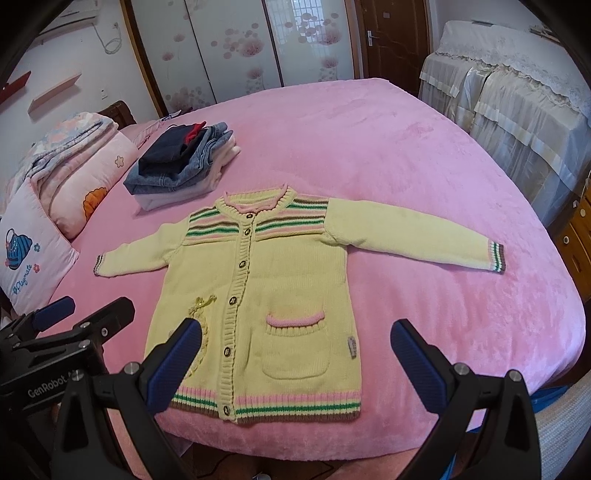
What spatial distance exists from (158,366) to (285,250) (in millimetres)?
286

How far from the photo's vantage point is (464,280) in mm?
265

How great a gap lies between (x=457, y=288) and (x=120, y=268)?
641 mm

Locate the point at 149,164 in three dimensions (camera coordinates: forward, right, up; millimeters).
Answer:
(443, -365, 223)

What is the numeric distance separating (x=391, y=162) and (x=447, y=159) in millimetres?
160

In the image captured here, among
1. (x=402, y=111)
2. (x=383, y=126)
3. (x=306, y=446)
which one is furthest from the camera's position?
(x=402, y=111)

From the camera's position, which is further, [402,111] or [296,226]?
[402,111]

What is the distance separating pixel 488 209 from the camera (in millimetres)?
327

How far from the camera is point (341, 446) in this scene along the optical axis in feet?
0.604

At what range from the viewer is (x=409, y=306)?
10.29 inches

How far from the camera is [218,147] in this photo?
53.0 cm

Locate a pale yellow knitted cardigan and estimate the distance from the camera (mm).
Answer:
[273, 273], 324 mm

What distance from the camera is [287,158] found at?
540mm

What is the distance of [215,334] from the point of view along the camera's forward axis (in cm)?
27.7

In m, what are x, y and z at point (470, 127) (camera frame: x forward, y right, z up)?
(0.883, 1.028, 0.750)

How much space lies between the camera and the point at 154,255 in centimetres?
39.8

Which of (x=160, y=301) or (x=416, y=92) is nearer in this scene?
(x=160, y=301)

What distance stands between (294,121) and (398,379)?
80.6cm
